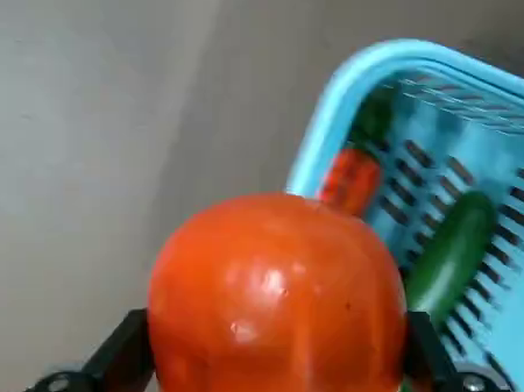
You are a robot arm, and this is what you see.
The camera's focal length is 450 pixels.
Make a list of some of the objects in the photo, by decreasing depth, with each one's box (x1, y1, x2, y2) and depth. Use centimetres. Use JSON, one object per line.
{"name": "green cucumber", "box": [405, 191, 496, 329], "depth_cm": 37.1}
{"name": "green cucumber", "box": [347, 86, 396, 145], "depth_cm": 36.6}
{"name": "orange carrot", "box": [319, 147, 381, 216], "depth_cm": 35.6}

